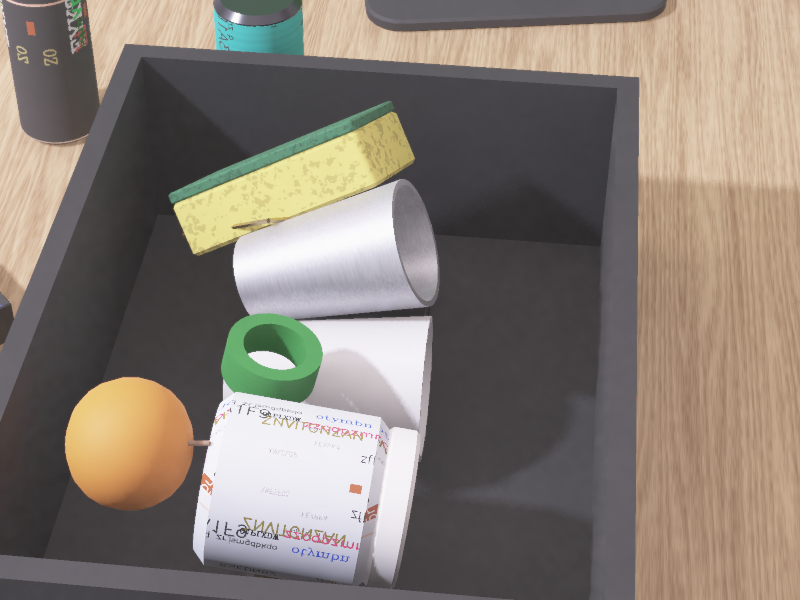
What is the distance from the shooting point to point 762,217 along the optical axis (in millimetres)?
1112

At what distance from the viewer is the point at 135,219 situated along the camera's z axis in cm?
104.4

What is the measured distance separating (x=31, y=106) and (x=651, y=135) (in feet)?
1.333

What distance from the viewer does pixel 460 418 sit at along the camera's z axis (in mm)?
973

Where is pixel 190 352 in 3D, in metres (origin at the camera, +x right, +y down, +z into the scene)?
(-0.120, 0.030, 1.011)

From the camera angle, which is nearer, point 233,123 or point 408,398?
point 408,398

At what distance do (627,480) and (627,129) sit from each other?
0.264 metres

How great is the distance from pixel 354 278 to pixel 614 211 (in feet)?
0.464

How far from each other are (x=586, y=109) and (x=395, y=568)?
333 millimetres

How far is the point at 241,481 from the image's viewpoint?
2.608ft

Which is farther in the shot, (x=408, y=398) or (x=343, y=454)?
(x=408, y=398)

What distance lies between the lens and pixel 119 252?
1011 mm

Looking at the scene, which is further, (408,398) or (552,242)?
(552,242)

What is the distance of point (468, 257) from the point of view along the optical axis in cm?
107.6

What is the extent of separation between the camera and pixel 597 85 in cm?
100.9

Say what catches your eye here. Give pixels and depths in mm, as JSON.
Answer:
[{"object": "cup", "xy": [343, 258], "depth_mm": 897}, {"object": "jar", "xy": [305, 493], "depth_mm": 795}]

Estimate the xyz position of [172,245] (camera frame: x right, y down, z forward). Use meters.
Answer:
(-0.139, -0.033, 1.083)

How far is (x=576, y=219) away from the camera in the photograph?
3.519 feet
